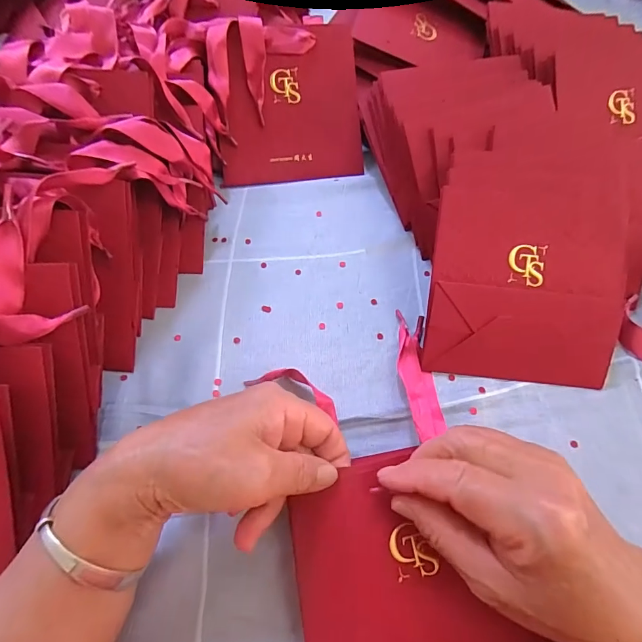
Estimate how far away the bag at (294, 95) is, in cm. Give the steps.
Edges: (305, 24), (305, 180)
Actual size ~ 14.9 cm
Size in pixels = 180 - 24 = 156 px
Focal length ~ 390 px
Depth = focal length * actual size / size in pixels = 390 * 14.9 / 156 = 37.2 cm
